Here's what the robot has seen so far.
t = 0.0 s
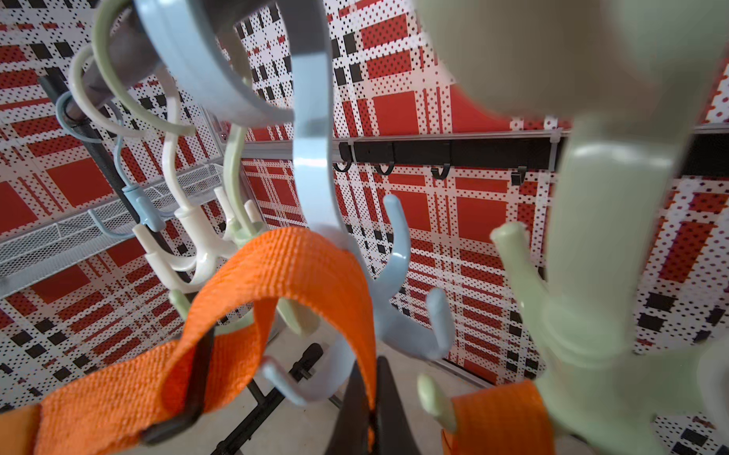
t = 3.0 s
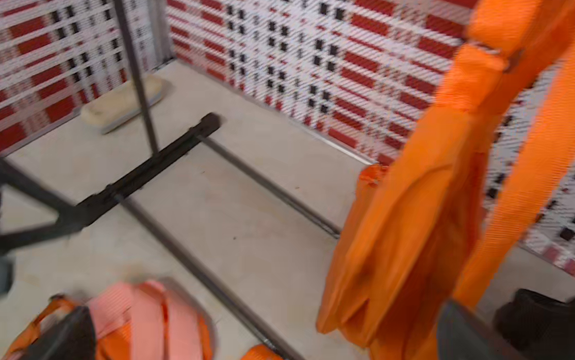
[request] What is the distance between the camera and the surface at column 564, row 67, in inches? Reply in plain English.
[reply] The camera is 7.6 in from the surface at column 564, row 67.
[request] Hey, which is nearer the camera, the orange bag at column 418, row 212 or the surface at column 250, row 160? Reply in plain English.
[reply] Should be the orange bag at column 418, row 212.
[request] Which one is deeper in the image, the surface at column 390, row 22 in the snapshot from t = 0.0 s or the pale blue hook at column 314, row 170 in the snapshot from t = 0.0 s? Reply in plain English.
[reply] The surface at column 390, row 22 in the snapshot from t = 0.0 s lies farther out.
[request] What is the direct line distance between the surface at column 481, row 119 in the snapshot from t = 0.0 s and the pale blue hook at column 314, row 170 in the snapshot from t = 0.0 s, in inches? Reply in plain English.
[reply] Approximately 11.7 in.
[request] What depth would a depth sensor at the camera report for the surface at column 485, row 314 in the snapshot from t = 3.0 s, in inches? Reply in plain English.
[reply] 21.2 in or so.
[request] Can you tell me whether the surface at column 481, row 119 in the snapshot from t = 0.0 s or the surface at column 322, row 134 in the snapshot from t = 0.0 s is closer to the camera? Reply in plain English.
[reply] The surface at column 322, row 134 in the snapshot from t = 0.0 s, I think.
